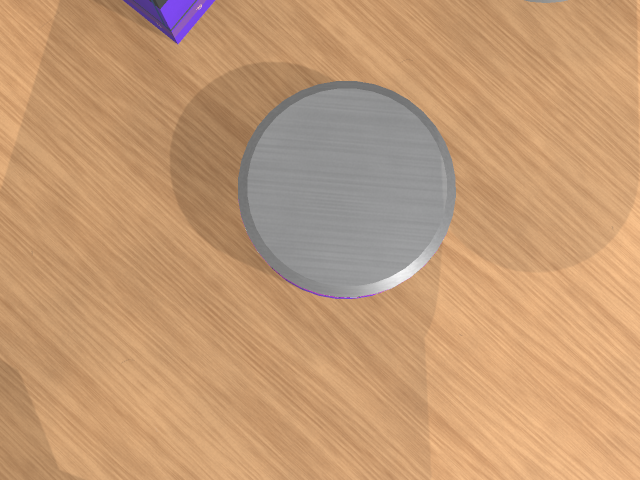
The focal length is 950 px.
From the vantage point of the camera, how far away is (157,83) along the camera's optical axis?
0.405m

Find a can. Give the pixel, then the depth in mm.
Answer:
(346, 189), 366 mm

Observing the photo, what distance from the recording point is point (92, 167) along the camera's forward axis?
0.402 m

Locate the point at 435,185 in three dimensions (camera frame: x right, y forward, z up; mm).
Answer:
(44, 366, 21)

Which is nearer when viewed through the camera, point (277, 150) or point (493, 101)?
point (277, 150)

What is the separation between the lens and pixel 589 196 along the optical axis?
0.401 meters

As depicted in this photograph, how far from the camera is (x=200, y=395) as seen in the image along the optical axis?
39.3 cm

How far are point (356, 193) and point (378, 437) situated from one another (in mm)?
103

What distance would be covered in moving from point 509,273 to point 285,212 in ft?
0.332

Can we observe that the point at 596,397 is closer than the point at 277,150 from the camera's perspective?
No

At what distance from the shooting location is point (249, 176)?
1.201 ft

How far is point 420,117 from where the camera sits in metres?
0.369

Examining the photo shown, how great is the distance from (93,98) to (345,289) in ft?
0.454

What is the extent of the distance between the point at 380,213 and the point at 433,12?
10.1 centimetres

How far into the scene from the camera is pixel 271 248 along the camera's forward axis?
1.193 ft

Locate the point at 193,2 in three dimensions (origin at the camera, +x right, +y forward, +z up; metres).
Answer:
(-0.051, 0.386, 0.096)

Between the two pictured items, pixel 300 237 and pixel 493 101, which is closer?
pixel 300 237

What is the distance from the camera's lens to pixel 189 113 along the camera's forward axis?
1.324ft
